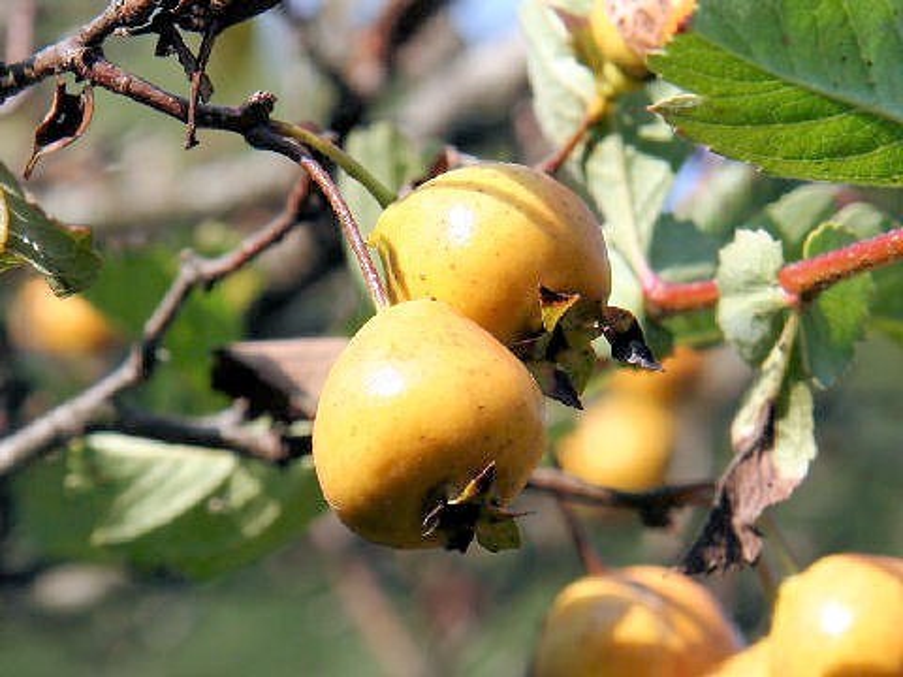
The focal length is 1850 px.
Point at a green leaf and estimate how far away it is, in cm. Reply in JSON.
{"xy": [164, 504], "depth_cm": 21.7}
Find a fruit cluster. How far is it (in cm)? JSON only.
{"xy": [458, 360], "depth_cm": 12.7}
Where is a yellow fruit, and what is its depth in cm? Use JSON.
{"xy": [424, 424], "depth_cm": 12.6}
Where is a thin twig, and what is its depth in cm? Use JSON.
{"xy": [209, 433], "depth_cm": 18.9}
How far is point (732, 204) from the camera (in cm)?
21.8
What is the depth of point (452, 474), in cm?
12.8
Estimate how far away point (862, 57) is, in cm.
14.9
